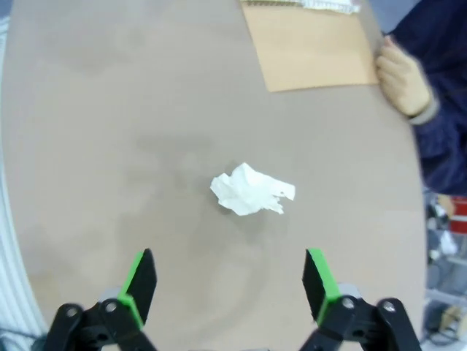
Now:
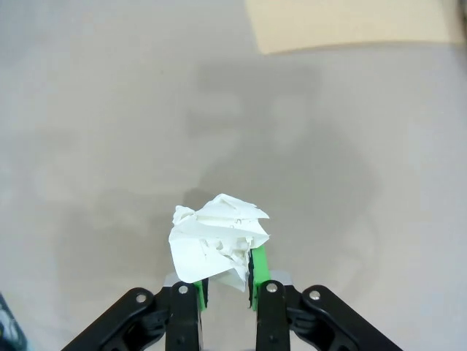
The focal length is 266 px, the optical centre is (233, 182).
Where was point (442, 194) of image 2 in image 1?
[374, 172]
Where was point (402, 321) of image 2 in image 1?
[367, 262]
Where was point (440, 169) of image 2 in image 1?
[370, 157]
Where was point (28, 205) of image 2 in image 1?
[97, 181]
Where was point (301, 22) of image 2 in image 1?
[291, 76]
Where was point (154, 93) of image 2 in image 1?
[213, 108]
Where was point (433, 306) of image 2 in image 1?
[386, 252]
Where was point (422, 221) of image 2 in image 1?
[364, 188]
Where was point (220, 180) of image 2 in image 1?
[251, 161]
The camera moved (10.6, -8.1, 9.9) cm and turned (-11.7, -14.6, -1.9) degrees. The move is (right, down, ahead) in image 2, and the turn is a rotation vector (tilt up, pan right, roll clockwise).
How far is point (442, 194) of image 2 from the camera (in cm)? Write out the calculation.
In image 1: (374, 172)
Lens distortion: too large to triangulate
Estimated depth ≈ 17.7 cm
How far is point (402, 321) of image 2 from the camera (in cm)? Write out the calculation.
In image 1: (367, 262)
Lens distortion: too large to triangulate
Estimated depth ≈ 20.2 cm
